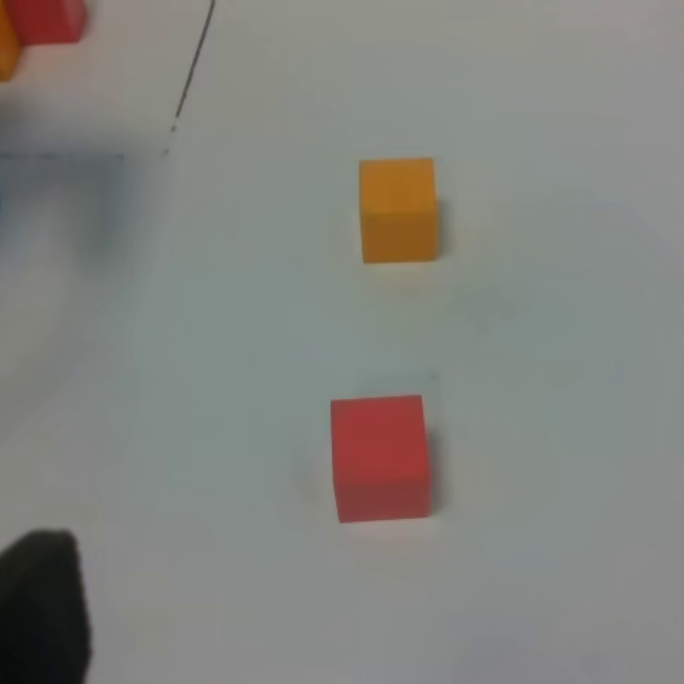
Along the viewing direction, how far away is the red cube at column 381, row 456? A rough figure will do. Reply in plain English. About 345mm.
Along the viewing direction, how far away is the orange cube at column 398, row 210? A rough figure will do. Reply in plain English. About 428mm.
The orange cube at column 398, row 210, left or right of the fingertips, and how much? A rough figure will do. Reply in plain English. It comes to 29mm to the right.
